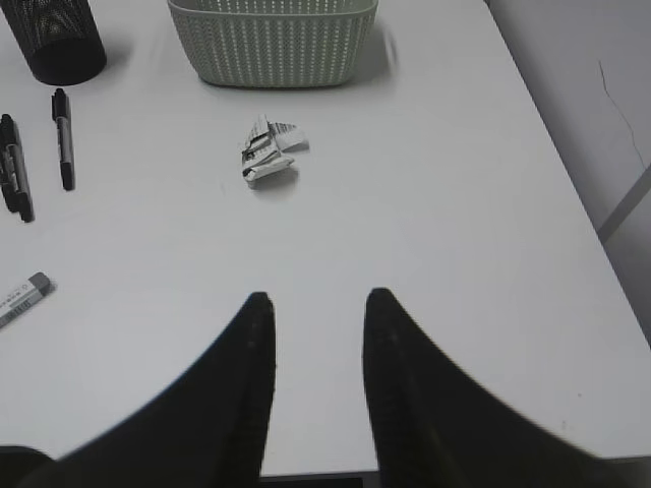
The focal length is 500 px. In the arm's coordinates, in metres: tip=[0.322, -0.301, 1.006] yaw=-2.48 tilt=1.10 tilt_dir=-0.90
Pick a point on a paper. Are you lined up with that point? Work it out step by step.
Paper: at (270, 153)
Where the gripper would land if lowered vertically: below the picture
Offset right in the picture ~ -0.043 m
Offset up in the picture ~ 0.265 m
Picture right, in the arm's axes = (cos(yaw), sin(yaw)) = (cos(-2.48), sin(-2.48)) = (-0.789, -0.614)
Picture up, in the arm's axes = (-sin(yaw), cos(yaw)) = (0.614, -0.789)
Move = offset right * picture right + offset up * picture up = -0.043 * (-0.789, -0.614) + 0.265 * (0.614, -0.789) = (0.197, -0.183) m
Goal = tip + move = (0.322, -0.301) + (0.197, -0.183) = (0.519, -0.484) m
Distance to move = sqrt(0.197**2 + (-0.183)**2) = 0.269 m
Lined up (within 0.02 m)? 0.269 >= 0.02, so no
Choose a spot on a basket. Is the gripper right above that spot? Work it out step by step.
Basket: at (273, 42)
Where the gripper would land if lowered vertically: below the picture
Offset right in the picture ~ -0.042 m
Offset up in the picture ~ 0.371 m
Picture right, in the arm's axes = (cos(yaw), sin(yaw)) = (cos(-2.48), sin(-2.48)) = (-0.789, -0.614)
Picture up, in the arm's axes = (-sin(yaw), cos(yaw)) = (0.614, -0.789)
Move = offset right * picture right + offset up * picture up = -0.042 * (-0.789, -0.614) + 0.371 * (0.614, -0.789) = (0.261, -0.267) m
Goal = tip + move = (0.322, -0.301) + (0.261, -0.267) = (0.583, -0.568) m
Distance to move = sqrt(0.261**2 + (-0.267)**2) = 0.373 m
Lined up (within 0.02 m)? 0.373 >= 0.02, so no
